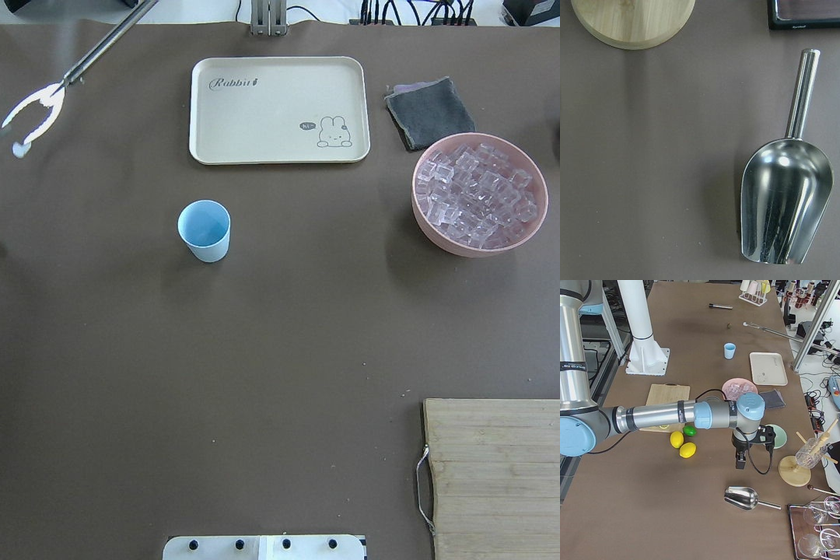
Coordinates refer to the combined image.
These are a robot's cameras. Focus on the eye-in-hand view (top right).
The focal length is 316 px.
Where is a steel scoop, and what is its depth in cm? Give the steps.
Position in the image: (785, 206)
Endpoints: (758, 149), (830, 167)
Apparent size = √((830 − 758)² + (167 − 149)²) = 74 px
Physical size ≈ 7.8 cm
Depth = focal length × physical size ÷ apparent size = 316 × 7.8 ÷ 74 = 33.3 cm
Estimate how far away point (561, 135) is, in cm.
37.1
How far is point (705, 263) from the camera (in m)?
0.368
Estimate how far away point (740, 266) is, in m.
0.369
